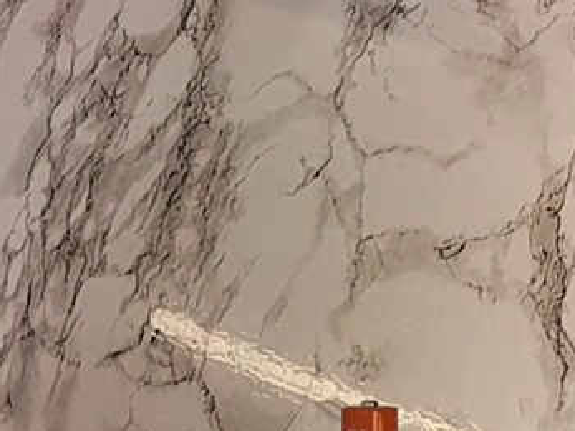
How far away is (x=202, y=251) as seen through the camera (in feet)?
0.815

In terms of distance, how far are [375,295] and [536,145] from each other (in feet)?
0.335

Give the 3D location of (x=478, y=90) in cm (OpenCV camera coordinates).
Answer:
(9.1, -6.1, 25.4)

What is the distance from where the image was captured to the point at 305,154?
0.258 metres

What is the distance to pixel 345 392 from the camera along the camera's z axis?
0.695 feet

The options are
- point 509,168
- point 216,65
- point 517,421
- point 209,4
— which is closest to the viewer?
point 517,421

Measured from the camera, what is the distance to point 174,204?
261 mm

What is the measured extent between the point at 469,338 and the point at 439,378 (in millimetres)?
20

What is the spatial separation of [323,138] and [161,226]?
0.086 meters

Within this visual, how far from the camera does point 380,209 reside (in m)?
0.240

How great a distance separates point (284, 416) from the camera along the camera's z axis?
213mm

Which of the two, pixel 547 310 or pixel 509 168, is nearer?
pixel 547 310

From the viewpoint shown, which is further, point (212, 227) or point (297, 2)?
point (297, 2)

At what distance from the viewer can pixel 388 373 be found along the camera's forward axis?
0.211 meters

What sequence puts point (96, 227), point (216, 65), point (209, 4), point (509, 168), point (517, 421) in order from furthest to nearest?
point (209, 4), point (216, 65), point (96, 227), point (509, 168), point (517, 421)

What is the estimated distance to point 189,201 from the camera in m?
0.260

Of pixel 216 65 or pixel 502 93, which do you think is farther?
pixel 216 65

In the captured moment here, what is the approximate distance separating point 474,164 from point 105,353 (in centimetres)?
18.6

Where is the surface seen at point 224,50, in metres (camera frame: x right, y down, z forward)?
(-0.035, -0.089, 0.294)

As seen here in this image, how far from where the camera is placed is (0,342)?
251 millimetres

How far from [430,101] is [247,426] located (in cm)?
16.8

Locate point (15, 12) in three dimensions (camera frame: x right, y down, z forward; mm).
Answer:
(-198, -141, 352)
